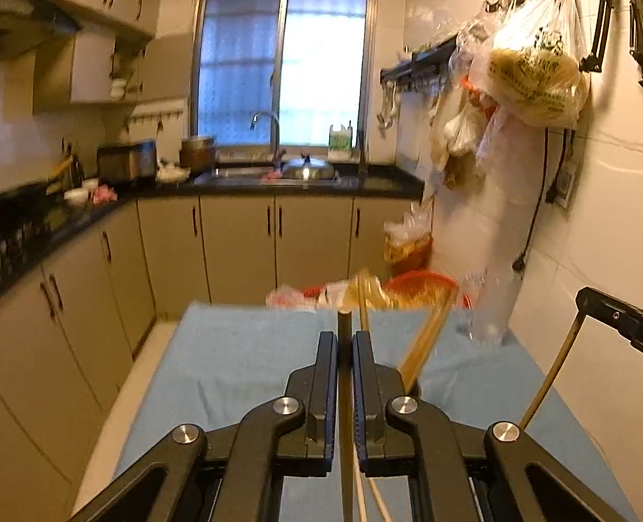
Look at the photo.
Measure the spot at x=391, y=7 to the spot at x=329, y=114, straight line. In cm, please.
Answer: Around 85.3 cm.
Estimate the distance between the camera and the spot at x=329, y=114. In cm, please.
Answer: Around 194.9 cm.
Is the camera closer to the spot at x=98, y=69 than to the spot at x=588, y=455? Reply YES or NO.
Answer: NO.
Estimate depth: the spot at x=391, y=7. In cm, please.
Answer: Around 155.5 cm.
